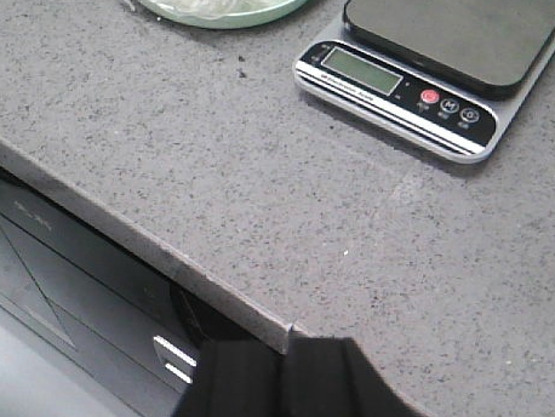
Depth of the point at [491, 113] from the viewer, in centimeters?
roughly 40 cm
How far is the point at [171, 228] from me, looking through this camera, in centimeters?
roughly 36 cm
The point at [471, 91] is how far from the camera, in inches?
roughly 16 in
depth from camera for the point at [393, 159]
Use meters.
roughly 0.40 m
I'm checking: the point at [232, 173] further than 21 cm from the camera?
yes
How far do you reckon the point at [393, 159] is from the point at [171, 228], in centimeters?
roughly 15 cm
